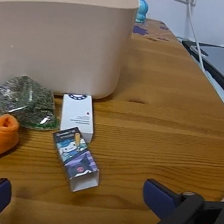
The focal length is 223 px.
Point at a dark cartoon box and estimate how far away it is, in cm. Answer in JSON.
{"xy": [77, 159], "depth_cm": 17.5}
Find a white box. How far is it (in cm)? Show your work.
Pixel: (77, 115)
Edges: (61, 116), (92, 119)
Span in the image = √((92 - 61)² + (119 - 116)²) = 31 px
Actual span ≈ 3.2 cm
Depth = focal length × actual span / span in the image = 223 × 3.2 / 31 = 23.0 cm
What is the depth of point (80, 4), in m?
0.173
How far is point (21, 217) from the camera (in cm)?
15.8
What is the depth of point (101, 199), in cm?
17.6
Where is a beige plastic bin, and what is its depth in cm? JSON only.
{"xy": [28, 38], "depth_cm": 20.4}
